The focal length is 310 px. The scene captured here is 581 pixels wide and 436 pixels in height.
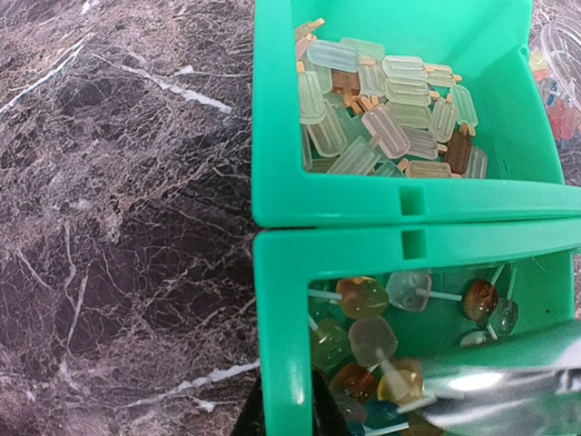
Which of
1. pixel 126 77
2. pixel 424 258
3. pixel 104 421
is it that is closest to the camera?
pixel 424 258

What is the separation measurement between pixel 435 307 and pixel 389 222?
0.100 meters

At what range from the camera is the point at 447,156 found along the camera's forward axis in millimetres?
147

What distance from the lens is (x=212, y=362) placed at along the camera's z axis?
0.143m

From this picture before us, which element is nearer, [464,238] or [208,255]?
[464,238]

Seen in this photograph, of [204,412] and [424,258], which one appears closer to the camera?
[424,258]

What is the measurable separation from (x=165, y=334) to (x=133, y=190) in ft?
0.256

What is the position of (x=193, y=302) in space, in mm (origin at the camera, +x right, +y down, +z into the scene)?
(-44, 42, 148)

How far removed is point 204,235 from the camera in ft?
0.501

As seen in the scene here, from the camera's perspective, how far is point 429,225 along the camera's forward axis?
0.071 m

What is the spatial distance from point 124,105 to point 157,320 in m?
0.124

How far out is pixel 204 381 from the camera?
5.57 inches

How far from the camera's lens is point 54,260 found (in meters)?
0.147

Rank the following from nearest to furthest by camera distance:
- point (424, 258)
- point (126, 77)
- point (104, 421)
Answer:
point (424, 258), point (104, 421), point (126, 77)

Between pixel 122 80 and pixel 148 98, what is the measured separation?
27mm

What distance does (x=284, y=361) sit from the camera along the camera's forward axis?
0.205ft

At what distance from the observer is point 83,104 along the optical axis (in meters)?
0.162

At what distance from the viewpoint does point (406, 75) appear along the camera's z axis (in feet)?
0.499

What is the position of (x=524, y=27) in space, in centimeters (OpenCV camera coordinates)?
(13.8, -10.9, 11.6)

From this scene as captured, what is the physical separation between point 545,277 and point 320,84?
17.0cm

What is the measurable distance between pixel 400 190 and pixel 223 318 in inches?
4.35

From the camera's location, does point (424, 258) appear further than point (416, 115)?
No

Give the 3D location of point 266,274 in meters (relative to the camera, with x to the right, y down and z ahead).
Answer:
(-0.003, 0.012, 0.064)
